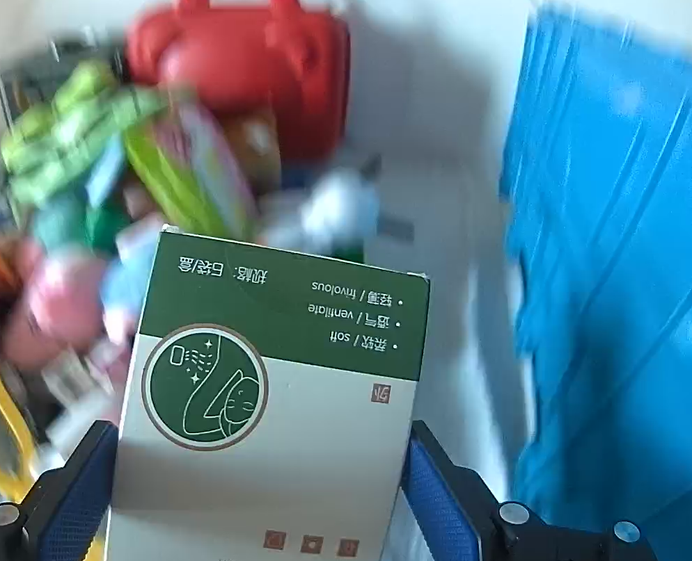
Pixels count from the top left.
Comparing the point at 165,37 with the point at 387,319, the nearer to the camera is the point at 387,319.
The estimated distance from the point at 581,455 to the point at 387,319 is five inches.
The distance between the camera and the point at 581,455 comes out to six inches.
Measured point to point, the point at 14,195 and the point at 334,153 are seventeen inches apart.
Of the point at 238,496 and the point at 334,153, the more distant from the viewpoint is the point at 334,153.
